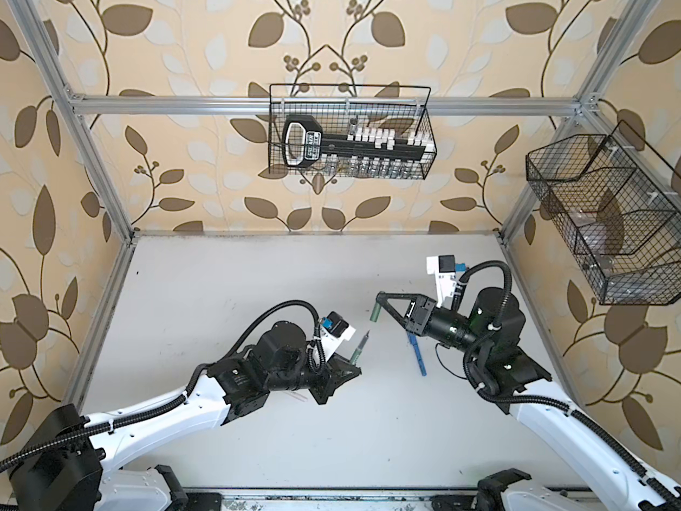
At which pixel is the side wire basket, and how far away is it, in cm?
(634, 249), 75.5 cm
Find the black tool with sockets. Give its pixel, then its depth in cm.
(367, 151), 84.3 cm
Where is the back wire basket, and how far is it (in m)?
(352, 143), 0.840 m
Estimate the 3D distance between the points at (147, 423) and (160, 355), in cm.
52.4
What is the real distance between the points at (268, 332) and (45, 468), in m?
0.310
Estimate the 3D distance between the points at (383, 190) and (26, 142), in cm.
87.0
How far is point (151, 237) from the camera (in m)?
1.231
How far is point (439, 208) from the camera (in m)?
1.183
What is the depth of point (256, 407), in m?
0.596
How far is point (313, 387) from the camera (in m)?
0.669
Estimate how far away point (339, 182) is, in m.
1.123
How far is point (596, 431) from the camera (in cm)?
47.5
